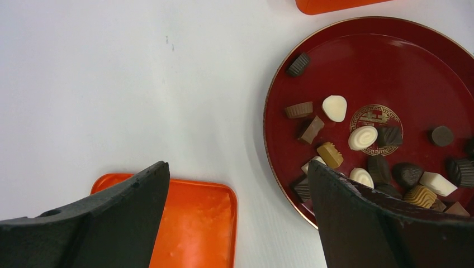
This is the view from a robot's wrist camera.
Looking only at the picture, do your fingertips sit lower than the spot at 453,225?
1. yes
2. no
2
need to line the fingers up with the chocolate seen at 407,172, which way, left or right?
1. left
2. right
2
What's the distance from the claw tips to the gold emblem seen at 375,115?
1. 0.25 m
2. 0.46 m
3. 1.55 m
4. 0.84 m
1
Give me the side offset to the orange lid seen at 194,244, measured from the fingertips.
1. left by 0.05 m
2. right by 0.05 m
1
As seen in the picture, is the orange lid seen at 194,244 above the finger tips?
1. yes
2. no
2
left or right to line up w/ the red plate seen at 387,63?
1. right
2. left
1
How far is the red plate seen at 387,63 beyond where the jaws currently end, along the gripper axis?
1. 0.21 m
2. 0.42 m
1
